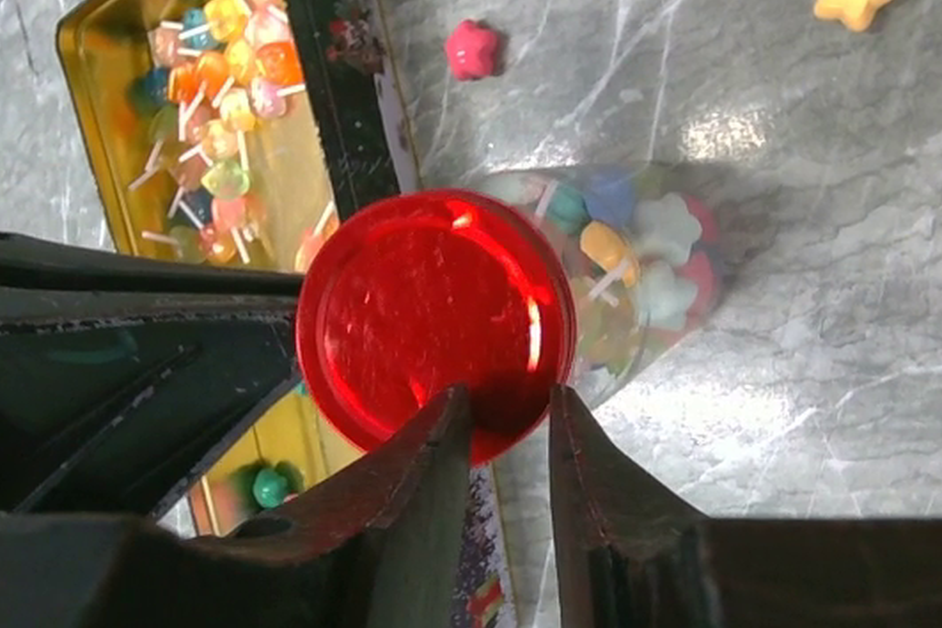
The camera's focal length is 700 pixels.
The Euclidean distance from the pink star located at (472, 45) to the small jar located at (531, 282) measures 6.6 inches.
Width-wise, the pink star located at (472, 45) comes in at 0.8 inches.
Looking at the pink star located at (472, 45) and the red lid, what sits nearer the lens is the red lid.
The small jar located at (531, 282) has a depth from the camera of 5.8 inches.
